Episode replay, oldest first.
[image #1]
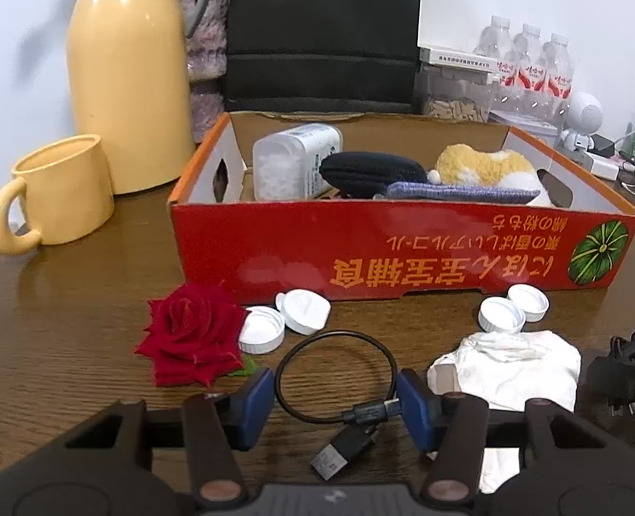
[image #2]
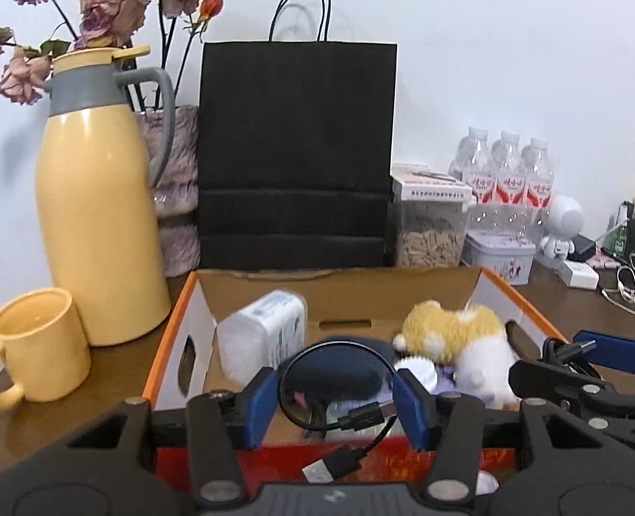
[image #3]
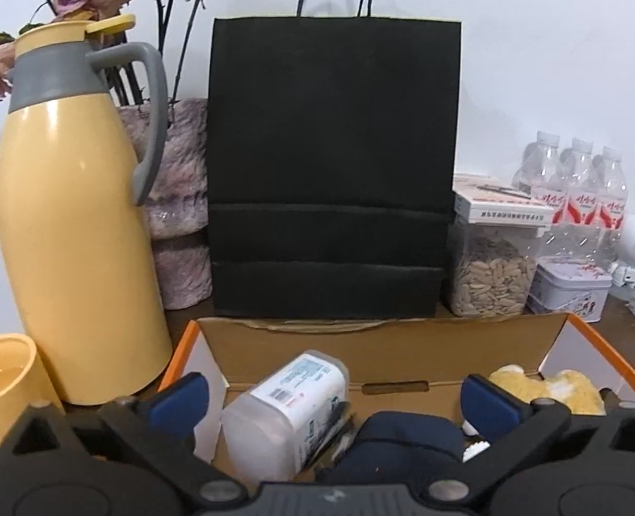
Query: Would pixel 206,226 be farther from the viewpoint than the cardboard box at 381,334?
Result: yes
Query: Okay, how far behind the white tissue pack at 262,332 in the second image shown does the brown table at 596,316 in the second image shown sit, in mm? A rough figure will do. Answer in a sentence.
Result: The brown table at 596,316 in the second image shown is farther from the camera than the white tissue pack at 262,332 in the second image shown by 144 millimetres.
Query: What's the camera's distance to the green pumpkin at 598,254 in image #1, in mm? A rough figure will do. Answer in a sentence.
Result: The distance between the lens and the green pumpkin at 598,254 in image #1 is 233 millimetres.
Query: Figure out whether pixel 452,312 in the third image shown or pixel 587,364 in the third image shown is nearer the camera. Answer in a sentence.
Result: Comparing pixel 587,364 in the third image shown with pixel 452,312 in the third image shown, the nearer to the camera is pixel 587,364 in the third image shown.
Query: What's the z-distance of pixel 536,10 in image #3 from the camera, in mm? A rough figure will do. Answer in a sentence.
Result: The range from the camera to pixel 536,10 in image #3 is 395 millimetres.
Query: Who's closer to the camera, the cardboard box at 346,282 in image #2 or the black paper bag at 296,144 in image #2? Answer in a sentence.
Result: The nearer to the camera, of the cardboard box at 346,282 in image #2 and the black paper bag at 296,144 in image #2, is the cardboard box.
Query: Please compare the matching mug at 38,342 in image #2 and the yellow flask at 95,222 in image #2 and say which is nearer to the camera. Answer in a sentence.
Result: In the depth comparison of the matching mug at 38,342 in image #2 and the yellow flask at 95,222 in image #2, the closer one is the matching mug.
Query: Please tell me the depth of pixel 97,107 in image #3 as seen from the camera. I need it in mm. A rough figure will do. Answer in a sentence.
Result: Looking through the camera, pixel 97,107 in image #3 is about 246 millimetres away.
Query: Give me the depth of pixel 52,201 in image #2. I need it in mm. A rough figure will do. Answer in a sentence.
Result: The camera is separated from pixel 52,201 in image #2 by 317 millimetres.
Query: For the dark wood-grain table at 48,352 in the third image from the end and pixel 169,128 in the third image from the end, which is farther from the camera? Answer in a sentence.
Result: Between pixel 169,128 in the third image from the end and the dark wood-grain table at 48,352 in the third image from the end, the one that lies farther from the camera is pixel 169,128 in the third image from the end.
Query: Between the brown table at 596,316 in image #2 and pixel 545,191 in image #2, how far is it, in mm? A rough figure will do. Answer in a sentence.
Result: The distance separating pixel 545,191 in image #2 and the brown table at 596,316 in image #2 is roughly 236 millimetres.
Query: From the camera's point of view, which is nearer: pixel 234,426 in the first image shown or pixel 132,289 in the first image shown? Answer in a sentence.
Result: From the camera's viewpoint, the closer of pixel 234,426 in the first image shown and pixel 132,289 in the first image shown is pixel 234,426 in the first image shown.
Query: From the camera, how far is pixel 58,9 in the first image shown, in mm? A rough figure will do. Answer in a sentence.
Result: The camera sees pixel 58,9 in the first image shown at a depth of 471 millimetres.
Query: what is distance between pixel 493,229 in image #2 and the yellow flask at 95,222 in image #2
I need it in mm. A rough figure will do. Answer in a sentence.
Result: The yellow flask at 95,222 in image #2 lies at a distance from pixel 493,229 in image #2 of about 574 millimetres.
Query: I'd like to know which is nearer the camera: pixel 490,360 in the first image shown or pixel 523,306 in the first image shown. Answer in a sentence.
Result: In the comparison between pixel 490,360 in the first image shown and pixel 523,306 in the first image shown, the closer to the camera is pixel 490,360 in the first image shown.
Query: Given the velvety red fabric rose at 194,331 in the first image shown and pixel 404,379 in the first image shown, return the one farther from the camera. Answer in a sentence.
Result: Comparing the velvety red fabric rose at 194,331 in the first image shown with pixel 404,379 in the first image shown, the object at greater depth is the velvety red fabric rose at 194,331 in the first image shown.
